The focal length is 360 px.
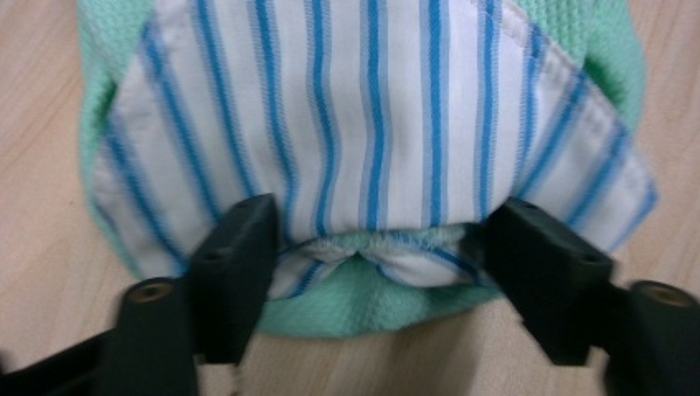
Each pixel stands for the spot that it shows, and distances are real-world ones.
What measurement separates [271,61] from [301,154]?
2.1 cm

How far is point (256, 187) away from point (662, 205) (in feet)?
0.414

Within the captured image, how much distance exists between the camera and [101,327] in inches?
4.10

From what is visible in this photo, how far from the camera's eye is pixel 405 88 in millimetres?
76

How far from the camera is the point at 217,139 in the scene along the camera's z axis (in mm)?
84

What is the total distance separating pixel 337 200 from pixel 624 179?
0.066 m

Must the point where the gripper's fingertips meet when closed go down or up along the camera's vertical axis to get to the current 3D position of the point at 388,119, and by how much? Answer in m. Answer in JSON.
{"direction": "up", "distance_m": 0.025}

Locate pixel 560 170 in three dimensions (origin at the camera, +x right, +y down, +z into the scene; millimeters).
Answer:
(49, -6, 84)

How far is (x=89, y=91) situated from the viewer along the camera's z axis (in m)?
0.098

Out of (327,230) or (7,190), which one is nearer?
(327,230)

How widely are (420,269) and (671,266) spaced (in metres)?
0.087

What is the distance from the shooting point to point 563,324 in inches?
2.49

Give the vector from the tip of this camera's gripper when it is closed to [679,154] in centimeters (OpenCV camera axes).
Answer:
(9.9, -2.2, 0.4)

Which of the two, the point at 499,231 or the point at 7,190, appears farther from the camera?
the point at 7,190

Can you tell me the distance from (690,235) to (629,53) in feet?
0.204

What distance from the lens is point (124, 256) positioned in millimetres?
92

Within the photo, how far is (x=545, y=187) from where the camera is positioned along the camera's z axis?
0.085 m

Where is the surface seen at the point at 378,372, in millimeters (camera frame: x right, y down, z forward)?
(8, 51, 105)

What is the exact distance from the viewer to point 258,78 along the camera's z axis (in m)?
0.080

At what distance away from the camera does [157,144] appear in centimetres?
8.4

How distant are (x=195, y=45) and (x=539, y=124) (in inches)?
3.12

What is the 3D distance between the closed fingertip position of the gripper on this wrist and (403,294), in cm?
2.8

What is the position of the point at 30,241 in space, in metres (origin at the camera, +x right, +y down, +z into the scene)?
(-0.097, 0.013, 0.107)

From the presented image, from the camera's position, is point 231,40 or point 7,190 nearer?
point 231,40

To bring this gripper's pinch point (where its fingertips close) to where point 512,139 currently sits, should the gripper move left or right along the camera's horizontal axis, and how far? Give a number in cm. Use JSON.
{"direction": "right", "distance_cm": 2.7}
